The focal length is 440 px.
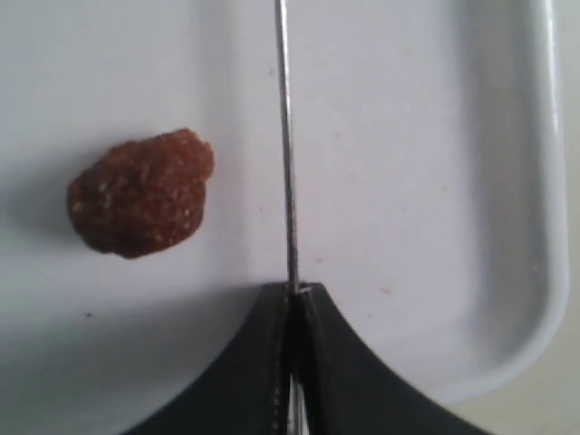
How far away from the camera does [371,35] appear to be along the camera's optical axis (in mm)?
104

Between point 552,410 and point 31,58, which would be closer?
point 31,58

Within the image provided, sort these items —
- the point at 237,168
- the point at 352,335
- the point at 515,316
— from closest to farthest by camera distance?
the point at 352,335 → the point at 237,168 → the point at 515,316

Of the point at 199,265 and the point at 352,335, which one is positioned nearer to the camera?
the point at 352,335

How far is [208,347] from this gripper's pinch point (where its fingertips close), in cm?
2.5

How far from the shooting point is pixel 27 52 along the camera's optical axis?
9.6cm

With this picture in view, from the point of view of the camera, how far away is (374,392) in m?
0.069

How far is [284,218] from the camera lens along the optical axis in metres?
0.114

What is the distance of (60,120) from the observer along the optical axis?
0.101 meters

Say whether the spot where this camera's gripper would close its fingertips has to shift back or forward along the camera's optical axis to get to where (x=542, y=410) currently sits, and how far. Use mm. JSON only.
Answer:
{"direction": "forward", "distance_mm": 25}

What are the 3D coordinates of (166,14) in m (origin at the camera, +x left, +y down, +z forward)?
(0.026, -0.040, 0.097)

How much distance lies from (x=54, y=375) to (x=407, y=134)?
0.111m

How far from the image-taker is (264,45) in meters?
0.102

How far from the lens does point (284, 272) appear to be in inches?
4.67

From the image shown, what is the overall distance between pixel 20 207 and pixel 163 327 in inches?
1.80

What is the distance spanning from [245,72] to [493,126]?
0.063 m

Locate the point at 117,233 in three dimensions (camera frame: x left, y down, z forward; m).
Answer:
(0.034, 0.007, 0.088)

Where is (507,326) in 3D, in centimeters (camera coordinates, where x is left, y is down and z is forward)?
(-6.4, 3.8, 13.2)

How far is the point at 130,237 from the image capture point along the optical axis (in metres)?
0.089

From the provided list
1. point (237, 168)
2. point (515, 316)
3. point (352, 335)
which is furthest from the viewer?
point (515, 316)

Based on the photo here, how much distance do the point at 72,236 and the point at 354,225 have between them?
70mm

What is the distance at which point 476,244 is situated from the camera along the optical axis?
12.3 cm

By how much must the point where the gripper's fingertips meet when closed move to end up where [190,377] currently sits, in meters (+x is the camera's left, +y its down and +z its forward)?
(0.028, 0.017, 0.003)

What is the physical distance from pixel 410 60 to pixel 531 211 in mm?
52

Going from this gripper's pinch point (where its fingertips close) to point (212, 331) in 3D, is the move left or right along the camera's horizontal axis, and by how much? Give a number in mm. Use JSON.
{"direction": "left", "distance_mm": 22}

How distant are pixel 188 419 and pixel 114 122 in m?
0.068

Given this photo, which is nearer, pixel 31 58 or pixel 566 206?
pixel 31 58
